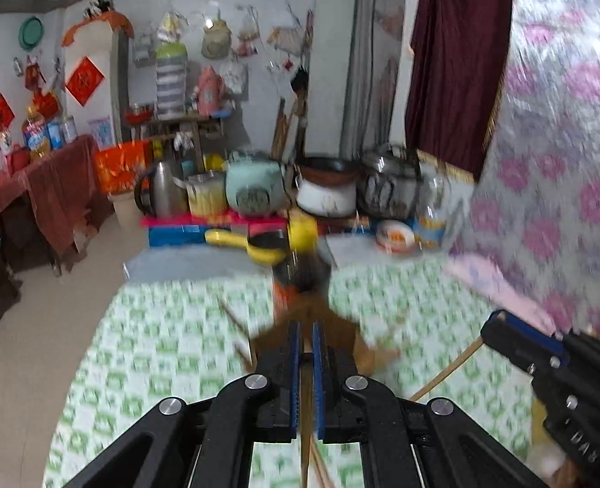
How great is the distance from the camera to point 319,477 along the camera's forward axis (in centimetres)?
26.0

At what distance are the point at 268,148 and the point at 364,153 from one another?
61.49 inches

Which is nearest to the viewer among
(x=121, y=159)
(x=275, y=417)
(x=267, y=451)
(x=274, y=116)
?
(x=275, y=417)

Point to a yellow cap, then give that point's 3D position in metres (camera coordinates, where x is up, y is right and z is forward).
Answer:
[303,233], at (0.011, 0.004, 0.313)

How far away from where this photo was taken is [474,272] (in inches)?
25.19

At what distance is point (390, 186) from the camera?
0.94 meters

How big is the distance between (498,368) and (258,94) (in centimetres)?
240.9

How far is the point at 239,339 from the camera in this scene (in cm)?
48.7

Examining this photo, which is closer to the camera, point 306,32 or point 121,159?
point 121,159

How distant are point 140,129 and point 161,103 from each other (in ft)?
1.16

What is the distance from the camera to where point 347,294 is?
62.6 centimetres

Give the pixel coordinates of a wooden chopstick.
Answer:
[303,452]

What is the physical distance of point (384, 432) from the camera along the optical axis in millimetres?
56

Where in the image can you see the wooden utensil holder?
(372, 350)

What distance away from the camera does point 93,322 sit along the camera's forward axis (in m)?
1.06

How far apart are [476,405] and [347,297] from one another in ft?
1.21

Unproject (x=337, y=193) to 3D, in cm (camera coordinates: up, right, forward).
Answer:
(17.7, 12.8, 94.1)

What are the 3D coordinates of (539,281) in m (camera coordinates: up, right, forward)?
(-0.084, 0.616, 0.506)

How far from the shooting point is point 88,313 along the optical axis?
1099 mm

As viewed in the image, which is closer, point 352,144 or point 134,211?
point 134,211

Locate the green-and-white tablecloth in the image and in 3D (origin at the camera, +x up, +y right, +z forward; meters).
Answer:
[161, 357], at (-0.203, -0.254, 0.427)
